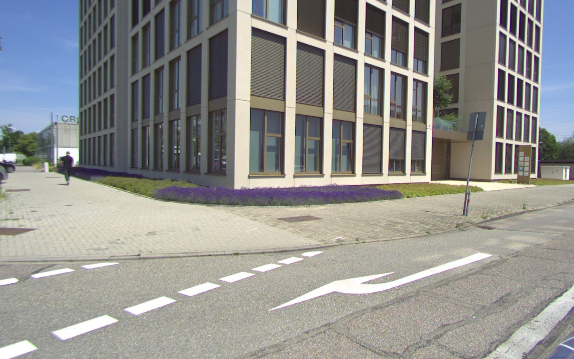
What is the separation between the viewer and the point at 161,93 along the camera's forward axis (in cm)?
2286

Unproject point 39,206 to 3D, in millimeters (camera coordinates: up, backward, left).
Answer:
(-808, -11122, 7827)

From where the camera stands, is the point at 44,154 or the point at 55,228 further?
the point at 44,154

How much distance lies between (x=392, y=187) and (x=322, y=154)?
455 centimetres

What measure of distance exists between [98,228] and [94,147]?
35.9 m

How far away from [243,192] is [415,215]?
19.6 ft

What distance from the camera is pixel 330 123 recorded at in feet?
62.4

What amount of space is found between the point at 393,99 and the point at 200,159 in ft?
43.7

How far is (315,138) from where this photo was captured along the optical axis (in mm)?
18662

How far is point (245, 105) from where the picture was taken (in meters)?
15.6

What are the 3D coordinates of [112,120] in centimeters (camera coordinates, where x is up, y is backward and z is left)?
(549, -3361, 1676)

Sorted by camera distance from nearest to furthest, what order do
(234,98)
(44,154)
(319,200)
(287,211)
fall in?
(287,211) < (319,200) < (234,98) < (44,154)

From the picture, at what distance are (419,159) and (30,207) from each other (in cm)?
2304

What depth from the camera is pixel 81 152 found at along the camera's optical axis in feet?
144

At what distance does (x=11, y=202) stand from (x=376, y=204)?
13096 mm

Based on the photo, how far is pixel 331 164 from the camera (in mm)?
19403

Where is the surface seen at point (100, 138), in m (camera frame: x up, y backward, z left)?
(4.02, -35.78, 19.04)

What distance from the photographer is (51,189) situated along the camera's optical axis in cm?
1676

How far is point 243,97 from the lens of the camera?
50.8 ft

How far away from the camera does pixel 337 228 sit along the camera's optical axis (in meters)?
9.05

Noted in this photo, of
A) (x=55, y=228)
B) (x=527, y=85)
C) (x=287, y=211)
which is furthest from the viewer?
(x=527, y=85)

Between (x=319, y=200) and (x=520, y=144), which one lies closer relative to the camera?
(x=319, y=200)

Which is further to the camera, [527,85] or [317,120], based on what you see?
[527,85]
